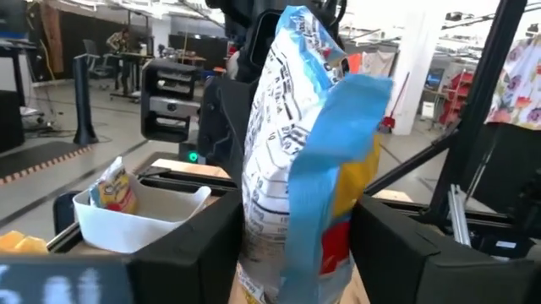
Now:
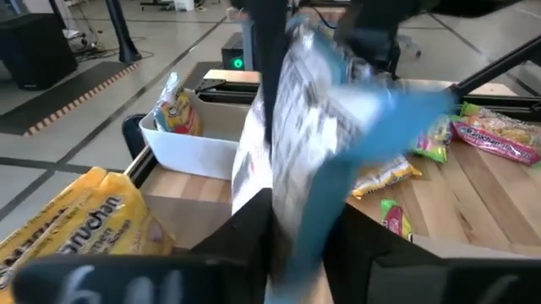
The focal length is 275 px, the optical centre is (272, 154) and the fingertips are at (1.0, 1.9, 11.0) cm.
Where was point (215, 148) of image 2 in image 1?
[143, 226]
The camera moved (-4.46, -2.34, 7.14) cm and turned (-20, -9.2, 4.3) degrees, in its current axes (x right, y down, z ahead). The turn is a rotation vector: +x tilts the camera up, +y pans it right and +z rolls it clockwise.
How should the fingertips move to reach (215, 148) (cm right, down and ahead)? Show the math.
In image 1: (143, 226)
Lens distortion: small, but the shift is too small to rely on once the turn is undone
Estimated depth ~ 36.1 cm
Right of the camera = (x - centre x) * depth / focal length = (215 - 272) * 36.1 / 275 = -7.5 cm
Down from the camera = (y - centre y) * depth / focal length = (148 - 154) * 36.1 / 275 = -0.8 cm
Offset = (right, down, depth) - fingertips = (-7.5, -0.8, 36.1) - (1.0, 1.9, 11.0) = (-8.5, -2.7, 25.1) cm
If I closed now, would that point be between the fingertips? no
